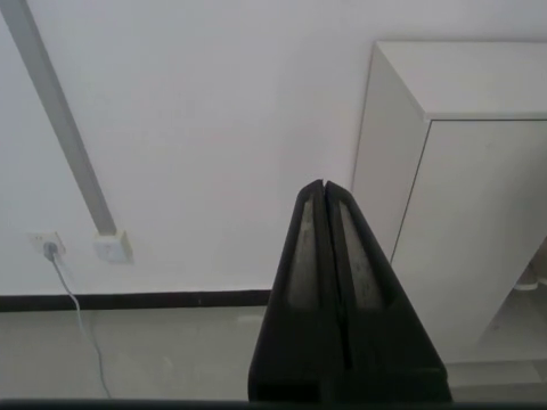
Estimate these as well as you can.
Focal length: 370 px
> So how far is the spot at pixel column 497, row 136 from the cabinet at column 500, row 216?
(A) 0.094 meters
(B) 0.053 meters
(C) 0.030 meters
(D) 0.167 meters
(D)
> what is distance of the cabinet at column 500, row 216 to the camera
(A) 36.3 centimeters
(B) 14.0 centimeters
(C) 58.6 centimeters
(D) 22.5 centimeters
(C)
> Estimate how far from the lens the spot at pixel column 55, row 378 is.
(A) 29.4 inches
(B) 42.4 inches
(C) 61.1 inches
(B)
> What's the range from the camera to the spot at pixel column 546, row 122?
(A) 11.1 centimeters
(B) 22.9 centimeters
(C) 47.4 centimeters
(C)
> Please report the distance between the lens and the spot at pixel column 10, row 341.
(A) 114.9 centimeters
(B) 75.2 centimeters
(A)
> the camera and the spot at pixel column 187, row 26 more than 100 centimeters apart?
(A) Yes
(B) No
(B)
